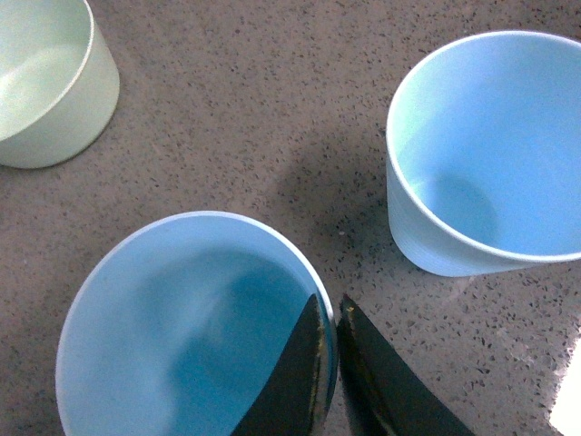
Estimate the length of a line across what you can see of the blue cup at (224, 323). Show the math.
True size ≈ 7.2 cm
Edges: (64, 323), (333, 323)
Size in the image = 333 − 64 = 269 px
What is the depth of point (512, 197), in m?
0.158
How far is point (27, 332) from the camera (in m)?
0.194
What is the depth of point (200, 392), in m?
0.148
